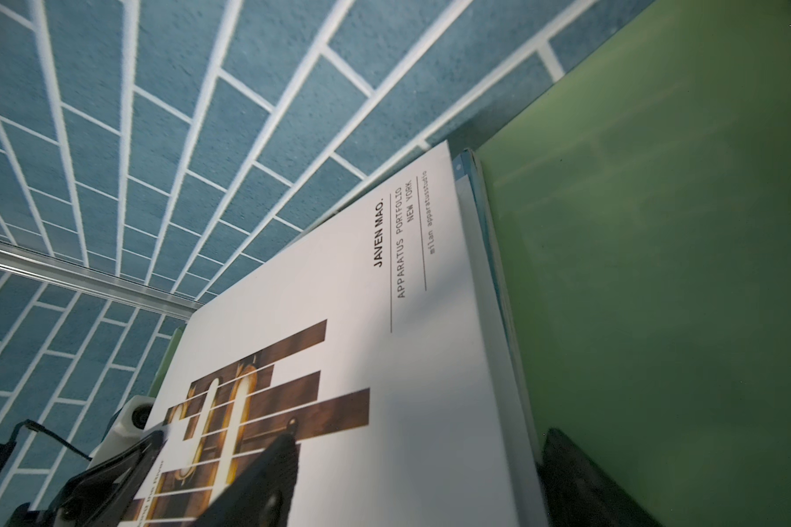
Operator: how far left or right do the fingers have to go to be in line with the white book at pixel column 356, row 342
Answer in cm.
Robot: left: 2.8
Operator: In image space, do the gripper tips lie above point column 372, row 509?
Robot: yes
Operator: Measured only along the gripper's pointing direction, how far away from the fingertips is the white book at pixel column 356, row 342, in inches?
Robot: 2.0
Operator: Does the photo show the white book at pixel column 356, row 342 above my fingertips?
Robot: yes
